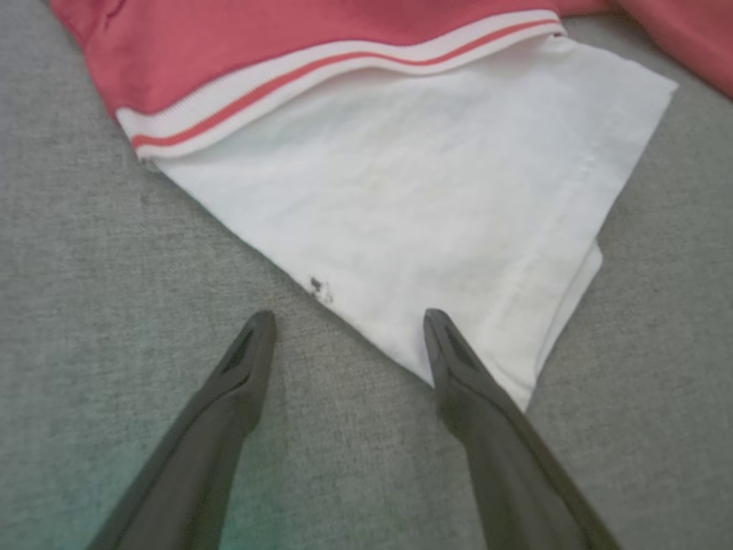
Of pixel (726, 71) and pixel (510, 520), which has the smaller depth?
pixel (510, 520)

How far away from the viewer does pixel (671, 414) sit? No need to be exact.
12 centimeters

quick q: pixel (598, 448) under 4.5 centimeters from the cam?
no

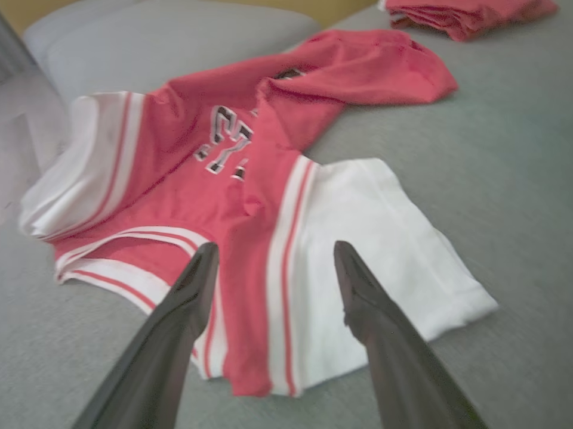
Of pixel (300, 249) and pixel (33, 174), which has the smaller depth?
pixel (300, 249)

How far away from the viewer does pixel (171, 159) sit? No need to be exact.
27 centimeters

quick q: pixel (455, 270) under 30 centimeters from the cam?
yes

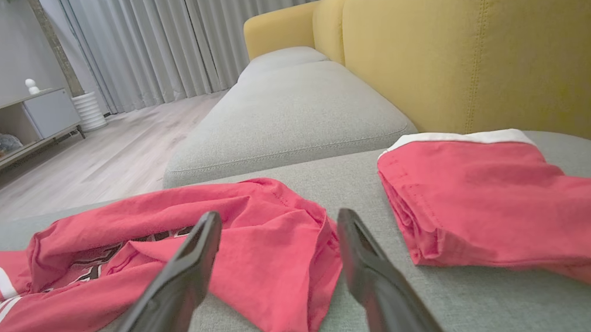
Of pixel (512, 158) and pixel (407, 77), which has the smaller depth?
pixel (512, 158)

How far away from the viewer does pixel (253, 235) sit? No need to be exact.
22 centimeters

quick q: pixel (539, 69) under 22 centimeters from the cam?
no

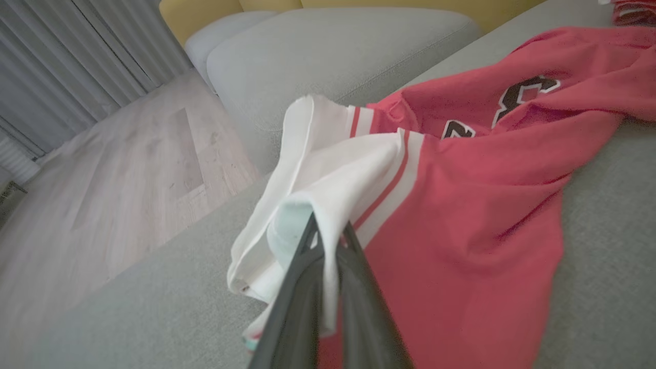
Of pixel (195, 231) and pixel (340, 214), which has the smaller depth?
pixel (340, 214)

How far away from the viewer does pixel (477, 157) sit? No need to be exact.
15 centimeters

quick q: pixel (167, 119) under 400 centimeters from the cam?
yes

